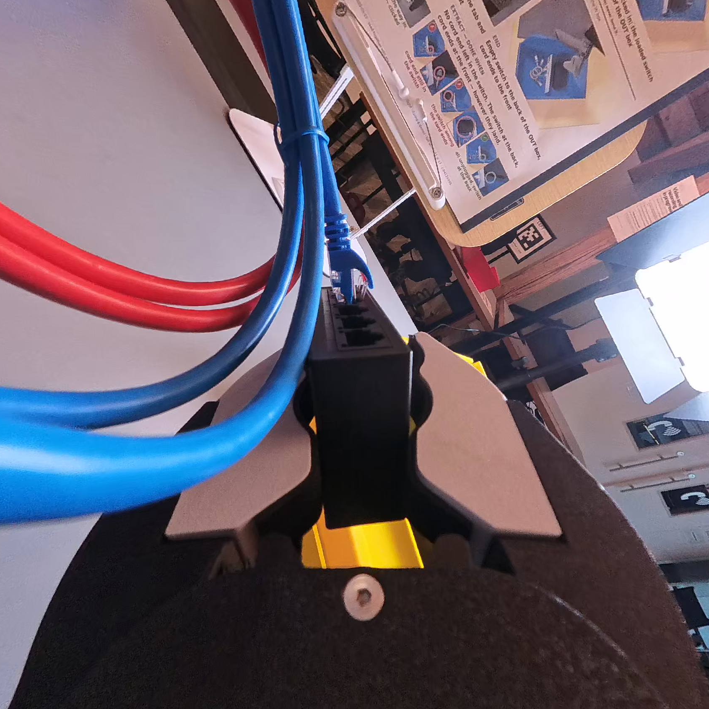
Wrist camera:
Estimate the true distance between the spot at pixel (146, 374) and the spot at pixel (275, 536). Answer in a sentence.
The distance of the spot at pixel (146, 374) from the spot at pixel (275, 536) is about 0.18 m.
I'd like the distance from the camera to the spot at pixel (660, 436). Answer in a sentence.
From where the picture was taken, the spot at pixel (660, 436) is about 4.12 m away.
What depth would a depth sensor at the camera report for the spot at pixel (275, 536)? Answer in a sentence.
In camera coordinates, the spot at pixel (275, 536) has a depth of 0.06 m.
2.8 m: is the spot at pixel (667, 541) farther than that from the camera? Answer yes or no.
yes
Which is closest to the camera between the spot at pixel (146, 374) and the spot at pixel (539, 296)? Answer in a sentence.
For the spot at pixel (146, 374) versus the spot at pixel (539, 296), closer to the camera is the spot at pixel (146, 374).
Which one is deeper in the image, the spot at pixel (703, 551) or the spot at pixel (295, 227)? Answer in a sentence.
Looking at the spot at pixel (295, 227) and the spot at pixel (703, 551), the one further back is the spot at pixel (703, 551).
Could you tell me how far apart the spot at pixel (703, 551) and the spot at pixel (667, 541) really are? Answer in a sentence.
The vector from the spot at pixel (703, 551) to the spot at pixel (667, 541) has a length of 0.37 m.
